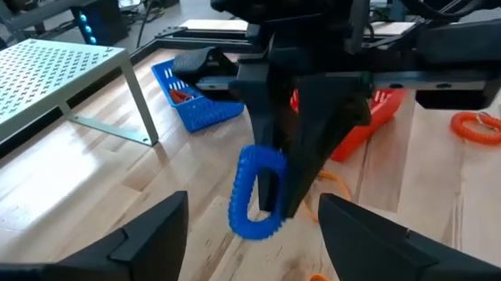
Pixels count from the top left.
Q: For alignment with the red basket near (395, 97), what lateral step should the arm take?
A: 18.7cm to the right
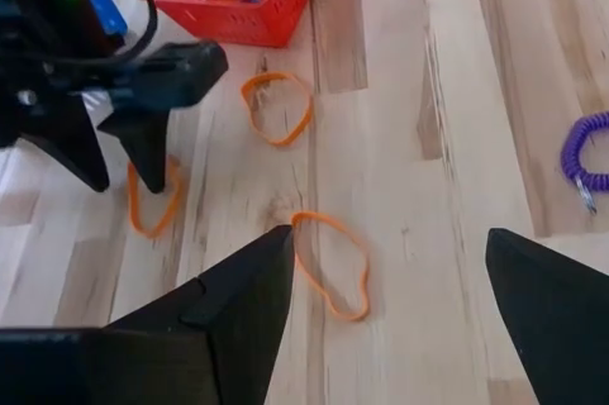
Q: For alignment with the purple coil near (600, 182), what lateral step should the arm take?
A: 12.7cm to the right
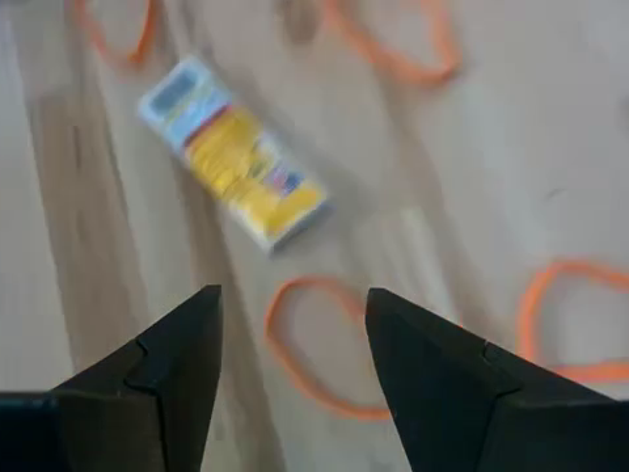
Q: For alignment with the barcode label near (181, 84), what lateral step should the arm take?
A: 4.6cm to the left
